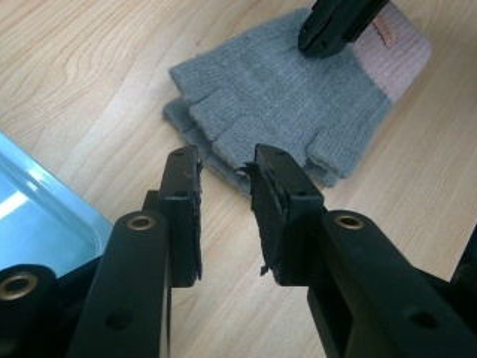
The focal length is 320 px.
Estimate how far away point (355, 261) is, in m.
0.062
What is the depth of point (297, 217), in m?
0.082
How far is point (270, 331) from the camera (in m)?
0.180
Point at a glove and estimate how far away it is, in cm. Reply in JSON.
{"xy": [283, 96], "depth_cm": 19.2}
